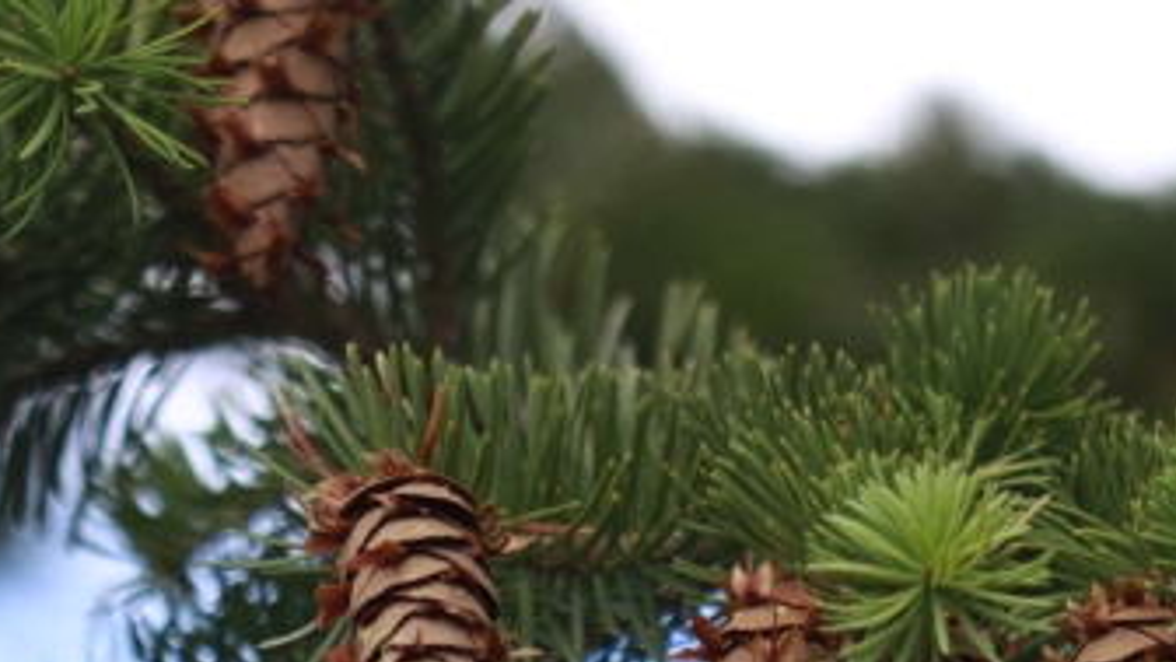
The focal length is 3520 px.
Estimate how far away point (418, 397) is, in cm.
52.0
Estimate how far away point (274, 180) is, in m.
0.555
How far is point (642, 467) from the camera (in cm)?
54.0
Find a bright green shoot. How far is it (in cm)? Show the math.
Pixel: (929, 569)
Edges: (845, 649), (1020, 478)
Span in pixels = sqrt((1020 - 845)^2 + (649 - 478)^2) = 245 px
Physical span: about 3.3 cm
Depth = focal length * physical span / span in pixels = 3520 * 3.3 / 245 = 47.4 cm
